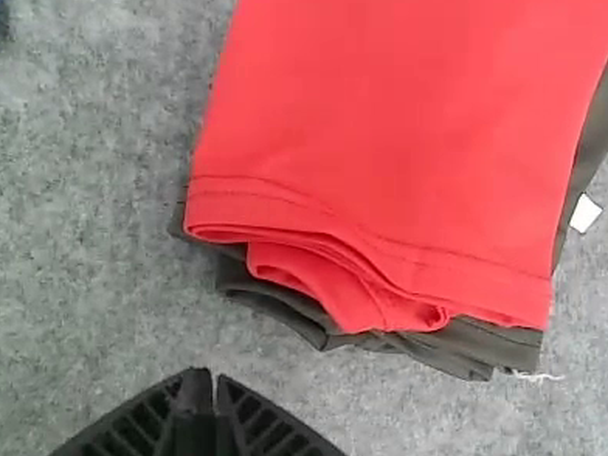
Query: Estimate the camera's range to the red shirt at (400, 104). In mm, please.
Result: 264 mm.
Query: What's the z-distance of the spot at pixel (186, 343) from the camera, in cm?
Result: 27.7 cm.
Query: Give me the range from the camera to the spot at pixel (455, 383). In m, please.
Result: 0.322 m.
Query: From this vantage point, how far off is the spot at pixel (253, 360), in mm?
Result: 287 mm.
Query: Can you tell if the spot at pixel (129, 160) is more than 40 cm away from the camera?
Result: No.
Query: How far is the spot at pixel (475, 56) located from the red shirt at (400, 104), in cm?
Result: 3.5 cm.
